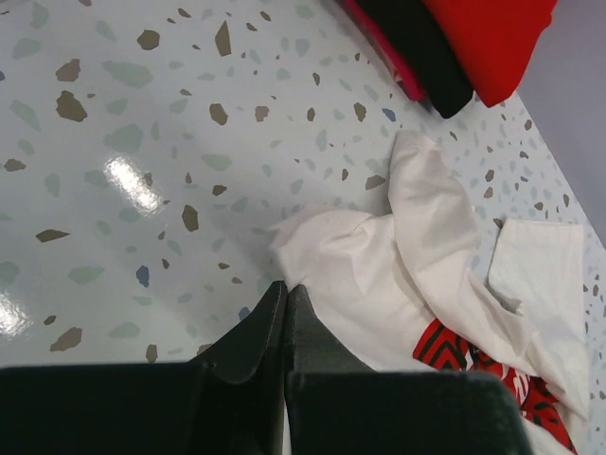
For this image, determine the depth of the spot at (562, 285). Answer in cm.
51.6 cm
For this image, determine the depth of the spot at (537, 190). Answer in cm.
50.7 cm
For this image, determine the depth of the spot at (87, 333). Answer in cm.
25.5 cm
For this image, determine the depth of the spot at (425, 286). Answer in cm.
34.7 cm
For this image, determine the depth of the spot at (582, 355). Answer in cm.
48.6 cm
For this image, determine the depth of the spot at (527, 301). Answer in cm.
47.6 cm
